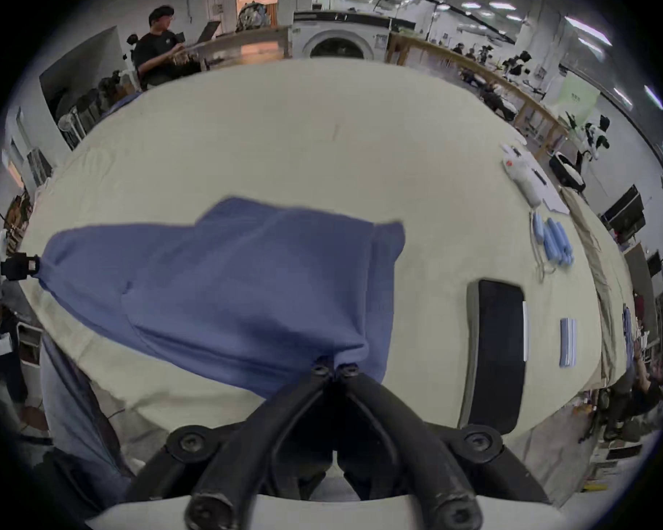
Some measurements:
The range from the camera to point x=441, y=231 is 203 mm.
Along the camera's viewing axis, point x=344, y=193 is 219 mm out.
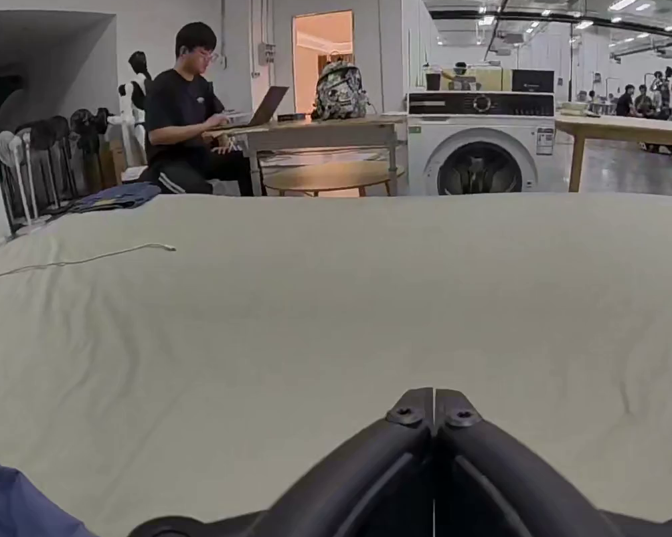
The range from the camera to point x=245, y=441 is 328 mm.
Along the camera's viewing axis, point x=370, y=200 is 969 mm out.
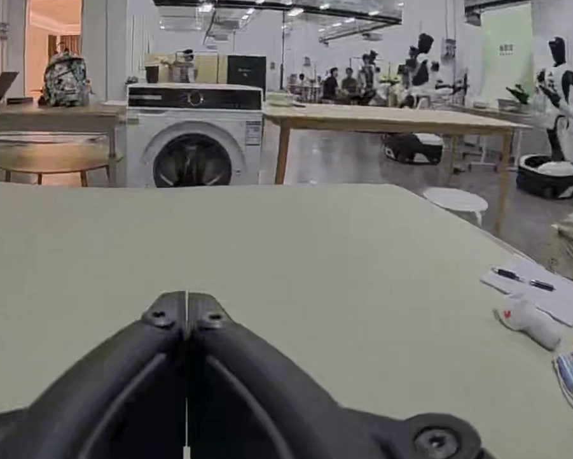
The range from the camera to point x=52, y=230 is 647 mm.
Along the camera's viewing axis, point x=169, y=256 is 644 mm out.
